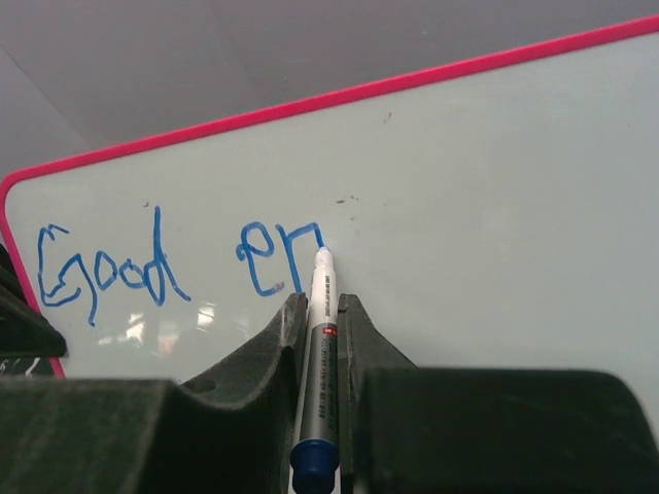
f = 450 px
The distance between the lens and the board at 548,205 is 174 millimetres.
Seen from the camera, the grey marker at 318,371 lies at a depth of 111 millimetres.
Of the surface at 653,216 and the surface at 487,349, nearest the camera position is the surface at 653,216.
